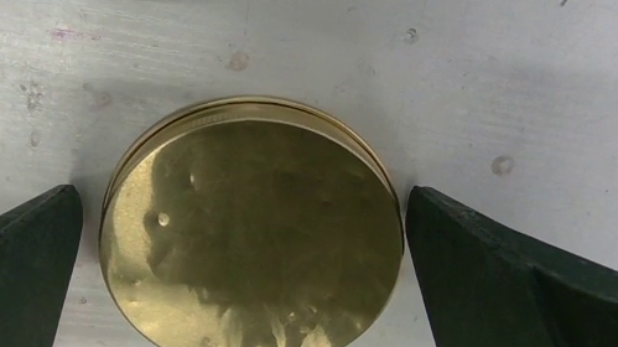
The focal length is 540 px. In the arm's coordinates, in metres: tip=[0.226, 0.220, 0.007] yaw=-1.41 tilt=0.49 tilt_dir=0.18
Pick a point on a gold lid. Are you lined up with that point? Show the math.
Gold lid: pixel (253, 254)
Going straight down, the gripper lands at: (243, 195)
Error right in the picture ≈ 0.002 m
Error up in the picture ≈ -0.011 m
Picture right, in the arm's axes = (cos(yaw), sin(yaw)) = (cos(-1.41), sin(-1.41)) = (0.160, -0.987)
Picture up, in the arm's axes = (-sin(yaw), cos(yaw)) = (0.987, 0.160)
Move = error right × picture right + error up × picture up = 0.002 × (0.160, -0.987) + (-0.011) × (0.987, 0.160) = (-0.011, -0.004) m
Goal = tip + move = (0.226, 0.220) + (-0.011, -0.004) = (0.215, 0.216) m
Length of the move = √((-0.011)² + (-0.004)²) = 0.012 m
Lined up (within 0.02 m)? 0.012 < 0.02, so yes
